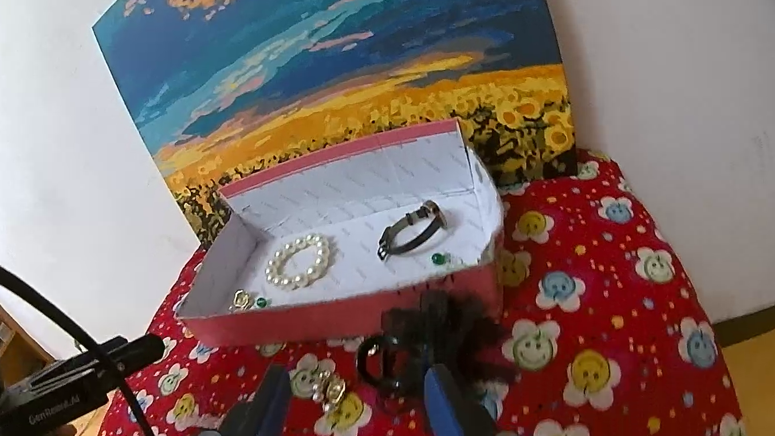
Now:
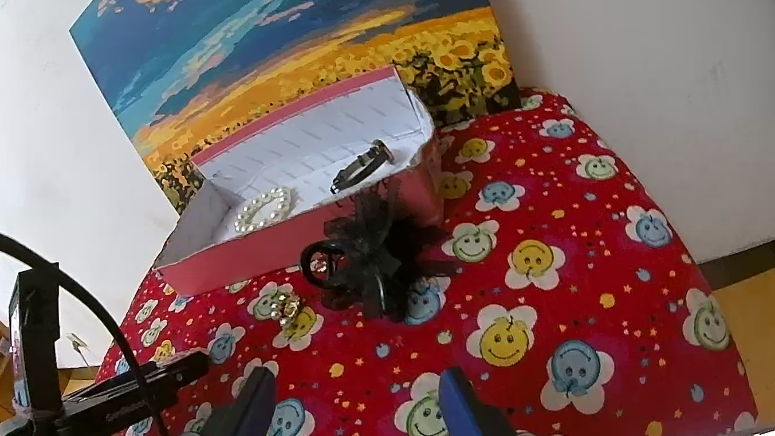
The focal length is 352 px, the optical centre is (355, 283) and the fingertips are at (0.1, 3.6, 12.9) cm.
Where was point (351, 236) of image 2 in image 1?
[414, 340]
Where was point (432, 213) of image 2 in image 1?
[493, 308]
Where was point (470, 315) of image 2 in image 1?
[526, 431]
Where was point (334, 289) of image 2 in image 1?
[388, 389]
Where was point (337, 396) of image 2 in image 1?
out of view
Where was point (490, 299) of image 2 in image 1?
[546, 415]
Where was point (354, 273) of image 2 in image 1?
[409, 372]
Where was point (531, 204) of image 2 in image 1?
[591, 305]
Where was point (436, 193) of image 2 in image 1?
[498, 284]
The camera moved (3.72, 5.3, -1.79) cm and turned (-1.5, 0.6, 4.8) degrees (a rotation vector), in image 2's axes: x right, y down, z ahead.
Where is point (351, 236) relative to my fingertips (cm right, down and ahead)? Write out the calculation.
Match in image 1: (414, 340)
Lens distortion: small
Without the rotation = (414, 340) rotated by (1.5, -0.6, -4.8) degrees = (414, 326)
Shift in y = 326 - 236 = 90 px
Pixels from centre = 326 - 283 = 43 px
Depth = (focal length * move down - pixels from centre * move ahead) / shift = (352 * 5.3 - 43 * (-1.79)) / 90 = (1865.6 - (-76.97)) / 90 = 1942.57 / 90 = 21.6 cm
Right of the camera = (x - centre x) * depth / focal length = (351 - 355) * 21.6 / 352 = -0.2 cm
Down from the camera = (y - centre y) * depth / focal length = (236 - 283) * 21.6 / 352 = -2.9 cm
From the fingertips = (right, down, depth) - fingertips = (-0.2, -2.9, 21.6) - (0.1, 3.6, 12.9) = (-0.3, -6.5, 8.7) cm
Would the fingertips close on that exact spot? no
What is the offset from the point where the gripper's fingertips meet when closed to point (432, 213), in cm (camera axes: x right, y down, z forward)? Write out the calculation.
Match in image 1: (493, 308)
Lens distortion: small
Without the rotation = (493, 308) rotated by (1.5, -0.6, -4.8) degrees = (490, 287)
Shift in y = 287 - 213 = 74 px
Pixels from centre = 287 - 283 = 4 px
Depth = (focal length * move down - pixels from centre * move ahead) / shift = (352 * 5.3 - 4 * (-1.79)) / 74 = (1865.6 - (-7.16)) / 74 = 1872.76 / 74 = 25.3 cm
Right of the camera ≈ 5.7 cm
Down from the camera ≈ -5.2 cm
From the fingertips = (right, down, depth) - fingertips = (5.7, -5.2, 25.3) - (0.1, 3.6, 12.9) = (5.6, -8.8, 12.4) cm
Would the fingertips close on that exact spot? no
